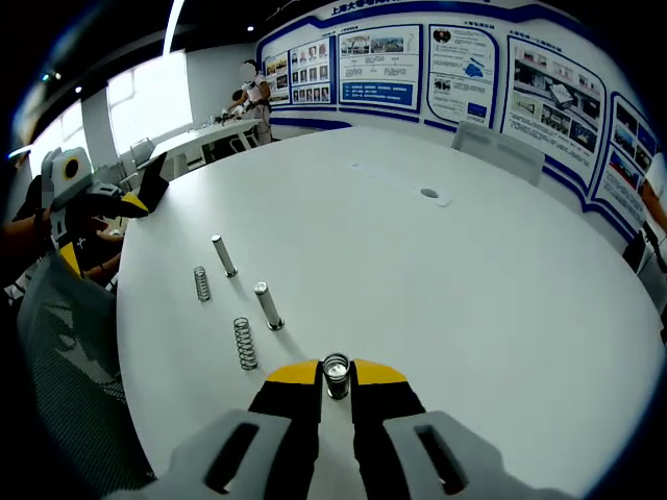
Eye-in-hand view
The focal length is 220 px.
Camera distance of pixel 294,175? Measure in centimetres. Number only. 49.3
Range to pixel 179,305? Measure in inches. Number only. 8.6
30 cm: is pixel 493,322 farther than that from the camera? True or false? false
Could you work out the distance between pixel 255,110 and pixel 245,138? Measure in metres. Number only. 0.502
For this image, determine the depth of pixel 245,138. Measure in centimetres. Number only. 182.2
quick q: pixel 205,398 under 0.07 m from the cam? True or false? false
